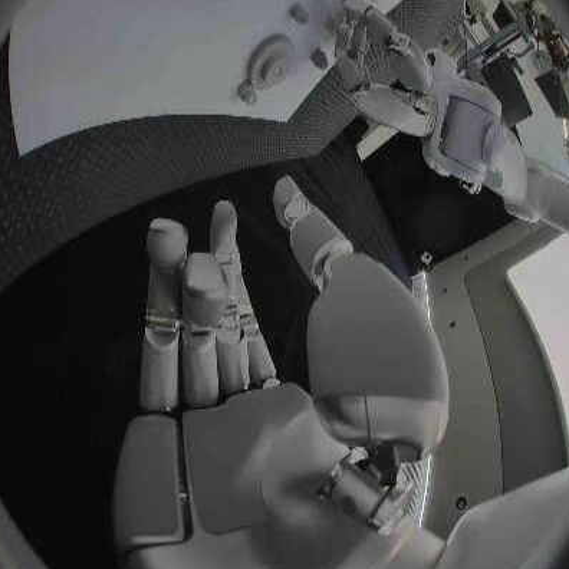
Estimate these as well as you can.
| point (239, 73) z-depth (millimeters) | 162 |
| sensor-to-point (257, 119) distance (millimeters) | 273 |
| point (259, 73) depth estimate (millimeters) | 164 |
